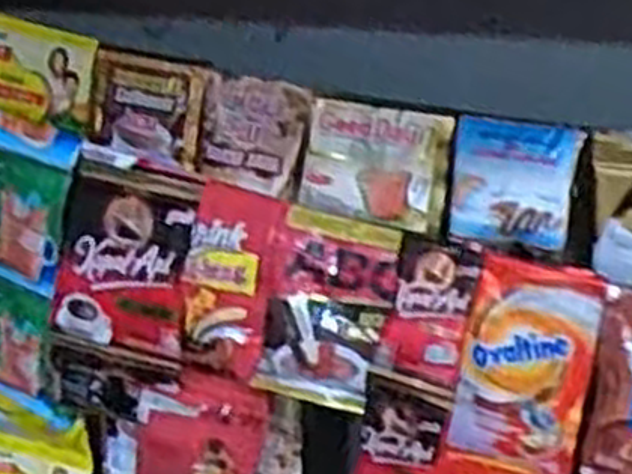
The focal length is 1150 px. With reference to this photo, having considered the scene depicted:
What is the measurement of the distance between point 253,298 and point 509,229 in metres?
0.15

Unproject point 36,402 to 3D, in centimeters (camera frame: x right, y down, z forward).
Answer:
(-18.4, 10.9, 76.0)

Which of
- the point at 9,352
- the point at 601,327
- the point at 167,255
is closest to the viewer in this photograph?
the point at 601,327

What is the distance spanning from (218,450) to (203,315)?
102 millimetres

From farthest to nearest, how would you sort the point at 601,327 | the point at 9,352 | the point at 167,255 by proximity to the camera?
the point at 9,352 → the point at 167,255 → the point at 601,327

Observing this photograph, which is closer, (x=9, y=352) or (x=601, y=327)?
(x=601, y=327)

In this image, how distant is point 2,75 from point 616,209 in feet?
1.21

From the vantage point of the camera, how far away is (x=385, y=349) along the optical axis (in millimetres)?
611

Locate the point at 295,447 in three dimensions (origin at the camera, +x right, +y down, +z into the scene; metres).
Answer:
(-0.013, 0.135, 0.728)

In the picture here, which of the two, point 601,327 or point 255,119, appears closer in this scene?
point 601,327

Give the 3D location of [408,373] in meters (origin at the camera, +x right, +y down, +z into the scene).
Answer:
(0.049, 0.073, 0.604)

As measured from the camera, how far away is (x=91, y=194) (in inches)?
25.78

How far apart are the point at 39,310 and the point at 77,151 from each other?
111 mm

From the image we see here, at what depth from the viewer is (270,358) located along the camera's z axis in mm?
641

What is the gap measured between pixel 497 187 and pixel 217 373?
7.65 inches

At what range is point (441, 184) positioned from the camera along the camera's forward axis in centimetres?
61.7

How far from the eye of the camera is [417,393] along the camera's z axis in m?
0.61

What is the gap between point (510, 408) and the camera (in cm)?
61.3

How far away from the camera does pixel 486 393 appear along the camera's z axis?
616 millimetres

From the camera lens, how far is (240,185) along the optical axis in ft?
2.16

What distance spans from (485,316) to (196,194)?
6.84 inches

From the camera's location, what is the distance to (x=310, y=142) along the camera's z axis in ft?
2.08

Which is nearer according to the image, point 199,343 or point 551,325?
point 551,325
